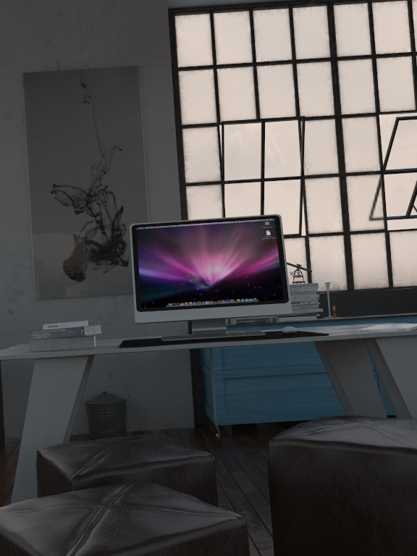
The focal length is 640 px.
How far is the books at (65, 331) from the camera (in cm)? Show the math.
Edges: (29, 336), (101, 330)
Actual size ≈ 31.0 cm
Size in the image = √((101 - 29)² + (336 - 330)²) = 72 px
Distance from the camera = focal length · actual size / size in the image = 640 · 31.0 / 72 = 275.6 cm
